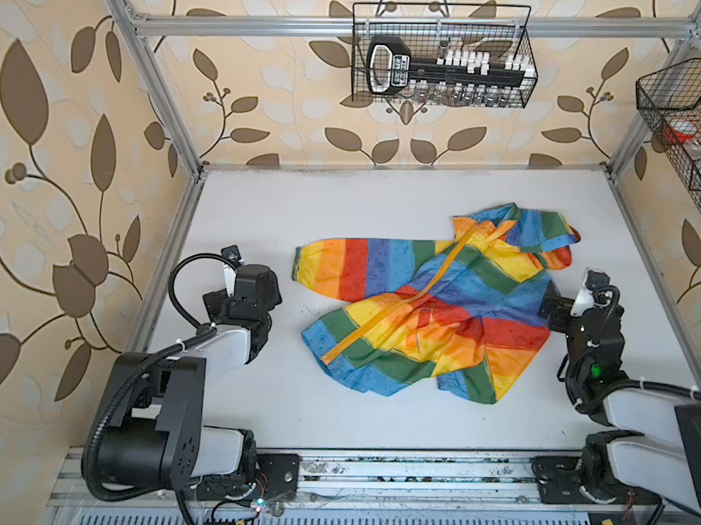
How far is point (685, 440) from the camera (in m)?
0.472
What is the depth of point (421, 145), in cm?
121.5
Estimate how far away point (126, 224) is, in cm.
96.9
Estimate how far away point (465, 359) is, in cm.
84.8
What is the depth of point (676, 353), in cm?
90.4
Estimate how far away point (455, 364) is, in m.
0.854
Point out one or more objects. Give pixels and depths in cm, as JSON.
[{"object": "black white tool in basket", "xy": [391, 68], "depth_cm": 84.9}, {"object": "red lidded clear container", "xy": [679, 131], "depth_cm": 81.9}]
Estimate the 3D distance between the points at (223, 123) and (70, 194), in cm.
44.9
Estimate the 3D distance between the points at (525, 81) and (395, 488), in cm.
76.8
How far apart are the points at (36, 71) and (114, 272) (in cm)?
40.6
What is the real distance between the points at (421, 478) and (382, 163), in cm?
78.3
